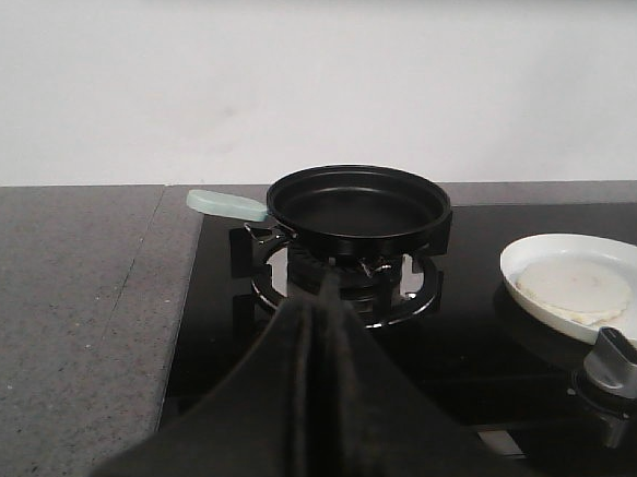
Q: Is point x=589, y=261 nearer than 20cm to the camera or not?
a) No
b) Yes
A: a
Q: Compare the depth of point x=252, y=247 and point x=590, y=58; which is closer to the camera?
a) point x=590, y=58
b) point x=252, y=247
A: b
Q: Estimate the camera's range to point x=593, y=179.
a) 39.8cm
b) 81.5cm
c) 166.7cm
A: b
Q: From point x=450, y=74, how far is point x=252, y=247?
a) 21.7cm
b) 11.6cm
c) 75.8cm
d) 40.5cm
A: d
